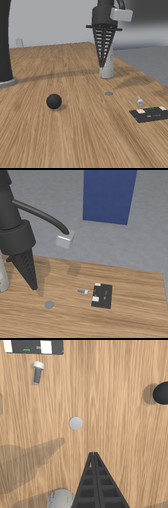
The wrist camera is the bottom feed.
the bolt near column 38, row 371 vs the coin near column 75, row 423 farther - The coin.
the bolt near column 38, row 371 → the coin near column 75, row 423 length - 10.1 centimeters.
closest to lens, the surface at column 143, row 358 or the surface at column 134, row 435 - The surface at column 143, row 358.
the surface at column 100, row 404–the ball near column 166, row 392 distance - 10.8 centimeters.
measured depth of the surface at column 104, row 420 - 21.5 centimeters.
